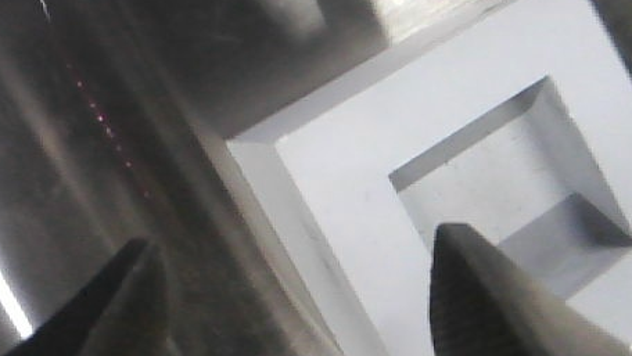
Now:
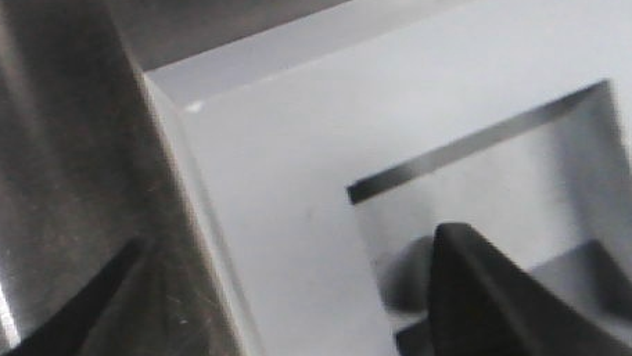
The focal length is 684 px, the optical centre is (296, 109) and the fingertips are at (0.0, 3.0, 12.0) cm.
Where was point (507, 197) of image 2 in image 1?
[504, 173]
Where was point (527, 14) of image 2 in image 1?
[487, 42]
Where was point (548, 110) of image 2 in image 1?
[517, 105]
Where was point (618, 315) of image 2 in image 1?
[603, 242]
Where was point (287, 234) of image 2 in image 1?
[355, 213]
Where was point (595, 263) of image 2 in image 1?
[579, 208]
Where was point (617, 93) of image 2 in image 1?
[556, 83]
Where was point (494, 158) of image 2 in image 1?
[488, 145]
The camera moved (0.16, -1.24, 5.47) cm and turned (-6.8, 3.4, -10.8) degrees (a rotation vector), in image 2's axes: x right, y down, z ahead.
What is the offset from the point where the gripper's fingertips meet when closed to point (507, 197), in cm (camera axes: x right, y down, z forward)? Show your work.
Same point in image 1: (504, 173)
Lens distortion: small
With the camera's turn undone = (504, 173) rotated by (6.8, -3.4, 10.8) degrees = (452, 125)
Disparity in y = 125 - 197 = -72 px
Pixels from centre = 125 - 109 = 16 px
Depth = (focal length × move down - pixels from centre × move ahead) / disparity = (684 × (-1.24) - 16 × 5.47) / (-72) = (-848.16 - 87.52) / (-72) = -935.68 / (-72) = 13.0 cm
Right of the camera = (x - centre x) × depth / focal length = (507 - 296) × 13.0 / 684 = 4.0 cm
Down from the camera = (y - centre y) × depth / focal length = (197 - 109) × 13.0 / 684 = 1.7 cm
Offset = (right, down, depth) - fingertips = (4.0, 1.7, 13.0) - (0.0, 3.0, 12.0) = (4.0, -1.3, 1.0) cm
Would closing now pinch that exact spot? maybe
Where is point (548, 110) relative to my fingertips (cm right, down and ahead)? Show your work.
Same point in image 1: (517, 105)
Lens distortion: small
With the camera's turn undone = (517, 105) rotated by (6.8, -3.4, 10.8) degrees = (478, 62)
Disparity in x = 478 - 548 = -70 px
Pixels from centre = 478 - 296 = 182 px
Depth = (focal length × move right - pixels from centre × move ahead) / disparity = (684 × 0.16 - 182 × 5.47) / (-70) = (109.44 - 995.54) / (-70) = -886.1 / (-70) = 12.7 cm
Right of the camera = (x - centre x) × depth / focal length = (548 - 296) × 12.7 / 684 = 4.7 cm
Down from the camera = (y - centre y) × depth / focal length = (110 - 109) × 12.7 / 684 = 0.0 cm
Offset = (right, down, depth) - fingertips = (4.7, 0.0, 12.7) - (0.0, 3.0, 12.0) = (4.7, -3.0, 0.7) cm
Would closing now pinch that exact spot? no
